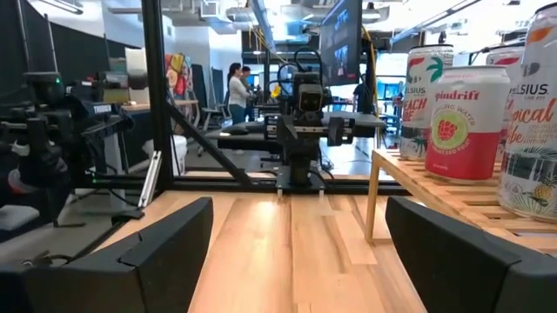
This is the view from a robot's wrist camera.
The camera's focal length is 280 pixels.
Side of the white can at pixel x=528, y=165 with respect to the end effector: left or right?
right
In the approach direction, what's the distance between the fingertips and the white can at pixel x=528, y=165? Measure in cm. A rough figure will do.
10 centimetres
